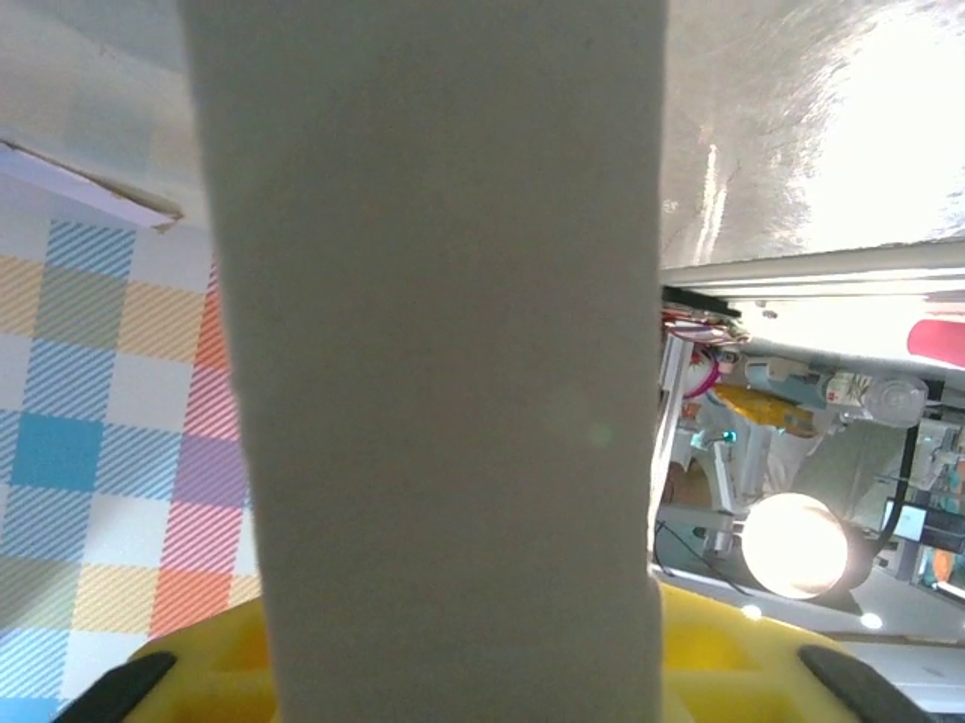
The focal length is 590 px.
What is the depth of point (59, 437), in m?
0.697
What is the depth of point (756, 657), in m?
0.063
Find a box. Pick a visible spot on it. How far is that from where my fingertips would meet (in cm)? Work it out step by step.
Where the fingertips would meet: at (485, 586), depth: about 9.3 cm
Box: at (438, 345), depth: about 5.3 cm
Forward = object depth - fingertip depth = 5.3 - 9.3 = -4.0 cm
Right of the fingertips: about -0.5 cm
Down from the fingertips: about -3.7 cm
Distance = sqrt(forward^2 + right^2 + down^2) = sqrt((-4.0)^2 + (-0.5)^2 + (-3.7)^2) = 5.5 cm
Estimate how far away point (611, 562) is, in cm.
5.8
